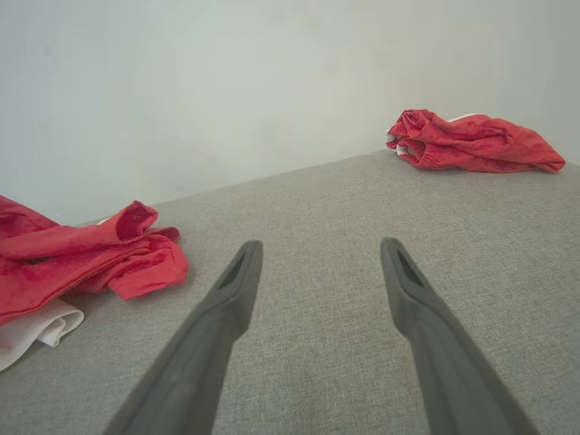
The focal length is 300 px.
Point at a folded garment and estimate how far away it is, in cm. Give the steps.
Location: (471, 141)
Endpoints: (386, 136), (554, 150)
Apparent size = sqrt((554 - 386)^2 + (150 - 136)^2) = 169 px
Real size: about 19.7 cm
Distance from the camera = focal length * real size / apparent size = 300 * 19.7 / 169 = 35.0 cm
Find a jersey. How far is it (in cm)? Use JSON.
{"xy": [17, 265], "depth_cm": 23.3}
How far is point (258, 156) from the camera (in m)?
0.59
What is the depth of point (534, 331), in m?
0.17
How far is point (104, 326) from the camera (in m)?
0.22
